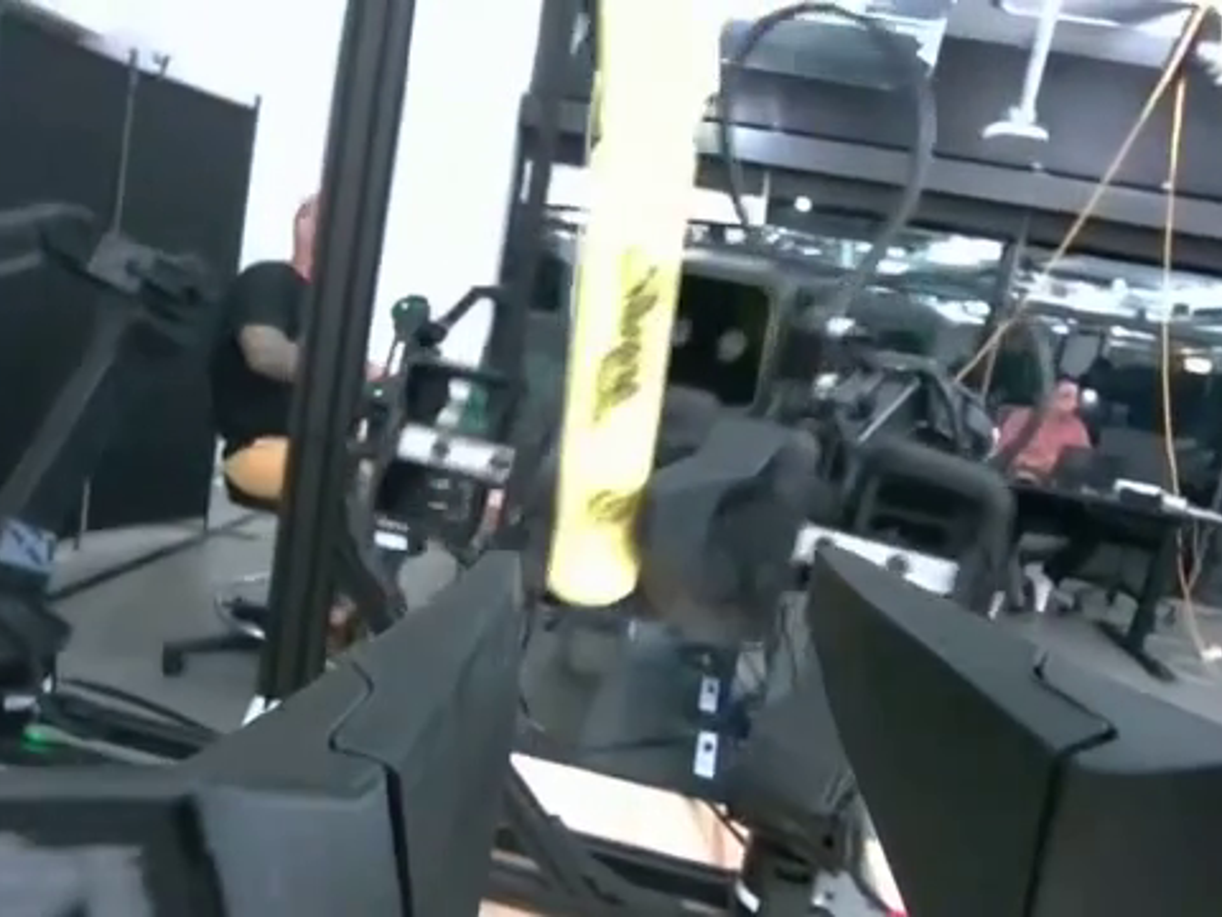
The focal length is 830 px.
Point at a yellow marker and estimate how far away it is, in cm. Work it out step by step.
Pixel: (612, 383)
Edge pixels: (573, 297), (677, 307)
Apparent span = sqrt((677 - 573)**2 + (307 - 297)**2) = 104 px
Real span ~ 1.9 cm
Depth = focal length * real span / apparent span = 830 * 1.9 / 104 = 15.2 cm
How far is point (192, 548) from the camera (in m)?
3.37
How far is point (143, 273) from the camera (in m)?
0.66
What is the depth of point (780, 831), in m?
0.53
